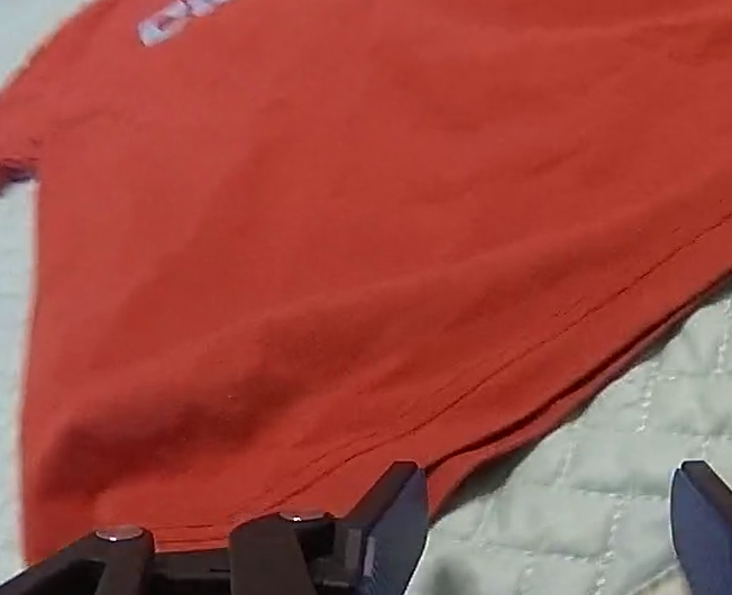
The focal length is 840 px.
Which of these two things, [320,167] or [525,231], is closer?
[525,231]

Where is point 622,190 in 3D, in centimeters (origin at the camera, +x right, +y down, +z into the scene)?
(7.1, -3.0, 22.2)

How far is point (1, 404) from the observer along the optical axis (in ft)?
1.008

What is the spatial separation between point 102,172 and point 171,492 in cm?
22.1

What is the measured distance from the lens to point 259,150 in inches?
13.04

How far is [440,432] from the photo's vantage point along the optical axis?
0.634ft

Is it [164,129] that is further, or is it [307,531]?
[164,129]

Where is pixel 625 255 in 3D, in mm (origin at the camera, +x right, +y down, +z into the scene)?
(65, -11, 203)

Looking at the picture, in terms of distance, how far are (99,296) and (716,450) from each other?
23.0 cm

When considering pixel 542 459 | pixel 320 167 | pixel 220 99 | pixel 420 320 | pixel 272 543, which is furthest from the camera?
pixel 220 99

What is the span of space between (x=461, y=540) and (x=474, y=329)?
0.056 m

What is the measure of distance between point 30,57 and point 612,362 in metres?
0.591

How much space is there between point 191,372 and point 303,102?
0.154 meters

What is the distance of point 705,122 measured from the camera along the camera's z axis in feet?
0.753

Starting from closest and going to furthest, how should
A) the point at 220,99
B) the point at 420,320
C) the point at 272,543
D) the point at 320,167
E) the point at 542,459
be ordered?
the point at 272,543 < the point at 542,459 < the point at 420,320 < the point at 320,167 < the point at 220,99

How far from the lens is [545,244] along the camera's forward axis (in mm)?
213

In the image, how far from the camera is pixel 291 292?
9.80 inches

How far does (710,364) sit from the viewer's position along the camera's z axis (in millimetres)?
176

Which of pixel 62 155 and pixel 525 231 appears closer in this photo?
pixel 525 231

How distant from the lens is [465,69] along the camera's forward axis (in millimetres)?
306

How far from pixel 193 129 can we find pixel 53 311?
0.110 metres

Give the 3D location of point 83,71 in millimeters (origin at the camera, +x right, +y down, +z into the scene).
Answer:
(-202, -153, 545)

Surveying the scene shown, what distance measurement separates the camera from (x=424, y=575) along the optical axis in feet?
0.574
